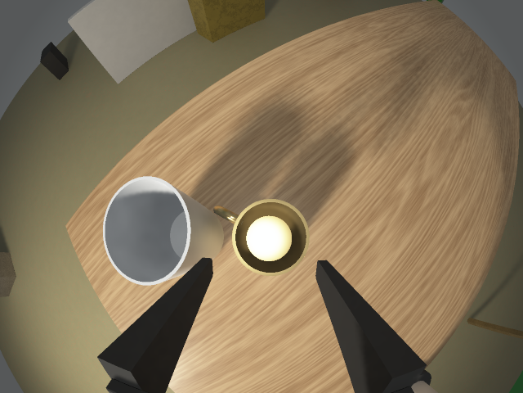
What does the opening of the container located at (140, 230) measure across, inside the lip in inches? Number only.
3.4
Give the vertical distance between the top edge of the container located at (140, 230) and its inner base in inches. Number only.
5.6
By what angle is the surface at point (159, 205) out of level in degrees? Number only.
89
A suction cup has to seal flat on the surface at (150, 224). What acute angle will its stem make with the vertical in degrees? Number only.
89
